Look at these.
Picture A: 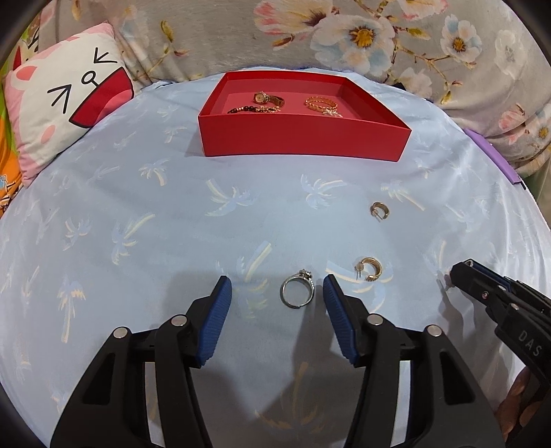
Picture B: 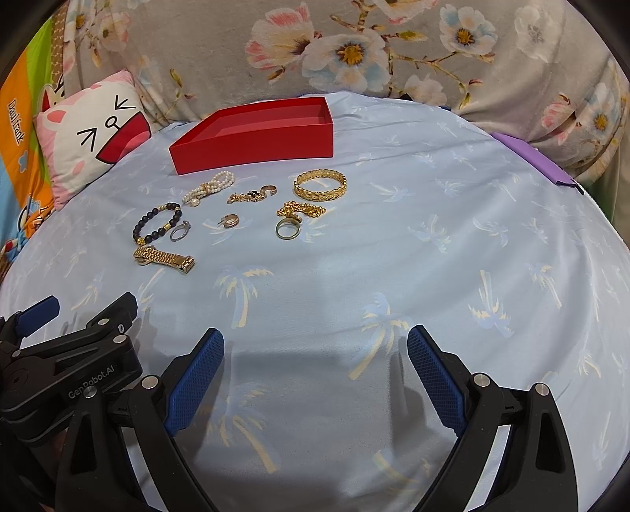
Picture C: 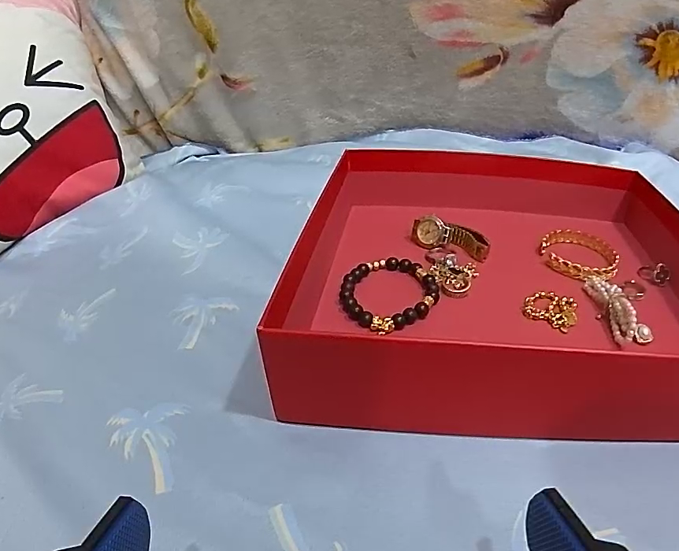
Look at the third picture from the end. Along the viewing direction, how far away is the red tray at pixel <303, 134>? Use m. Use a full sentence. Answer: The estimated depth of the red tray at pixel <303, 134> from the camera is 0.202 meters.
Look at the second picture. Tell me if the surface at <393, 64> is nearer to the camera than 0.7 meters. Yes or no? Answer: Yes.
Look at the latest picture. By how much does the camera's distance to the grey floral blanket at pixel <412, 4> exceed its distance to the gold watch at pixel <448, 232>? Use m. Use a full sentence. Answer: Subtracting the depth of the gold watch at pixel <448, 232> from that of the grey floral blanket at pixel <412, 4> gives 0.089 meters.
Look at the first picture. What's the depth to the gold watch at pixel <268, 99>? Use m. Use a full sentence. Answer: The depth of the gold watch at pixel <268, 99> is 0.320 meters.
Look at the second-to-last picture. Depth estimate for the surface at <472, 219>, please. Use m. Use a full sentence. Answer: The surface at <472, 219> lies at roughly 0.205 meters from the camera.
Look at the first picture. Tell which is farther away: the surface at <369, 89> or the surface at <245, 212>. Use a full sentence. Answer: Of the surface at <369, 89> and the surface at <245, 212>, the camera is farther from the surface at <369, 89>.
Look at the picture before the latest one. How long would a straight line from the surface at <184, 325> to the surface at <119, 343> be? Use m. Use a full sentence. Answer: The distance separating the surface at <184, 325> and the surface at <119, 343> is roughly 0.068 meters.
